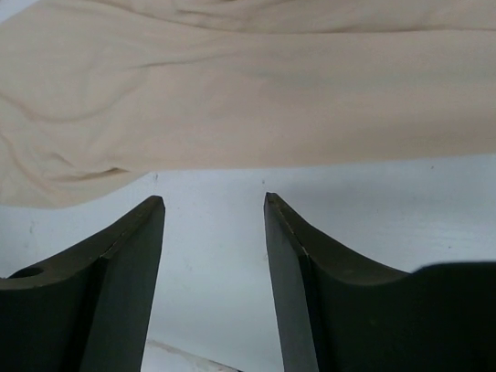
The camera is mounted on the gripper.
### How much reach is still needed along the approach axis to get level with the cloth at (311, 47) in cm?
11.0

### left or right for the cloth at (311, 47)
right

